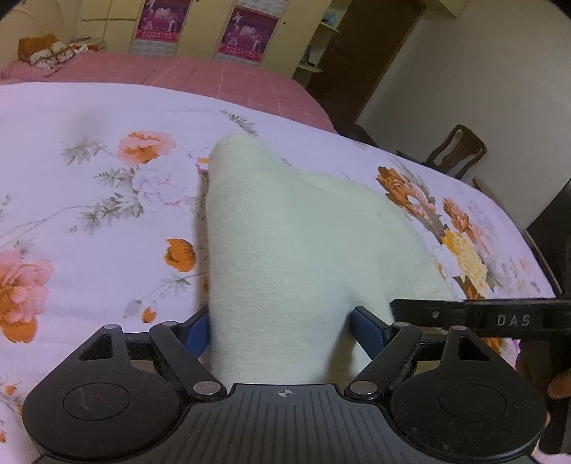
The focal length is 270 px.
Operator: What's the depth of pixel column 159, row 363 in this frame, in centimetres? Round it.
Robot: 8 centimetres
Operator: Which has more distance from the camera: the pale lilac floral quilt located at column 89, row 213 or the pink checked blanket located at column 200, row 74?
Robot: The pink checked blanket
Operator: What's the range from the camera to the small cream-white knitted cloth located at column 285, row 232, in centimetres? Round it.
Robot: 14 centimetres
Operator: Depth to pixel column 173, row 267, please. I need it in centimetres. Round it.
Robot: 15 centimetres
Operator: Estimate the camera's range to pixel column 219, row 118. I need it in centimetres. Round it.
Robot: 29 centimetres
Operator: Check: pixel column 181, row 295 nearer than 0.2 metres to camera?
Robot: Yes
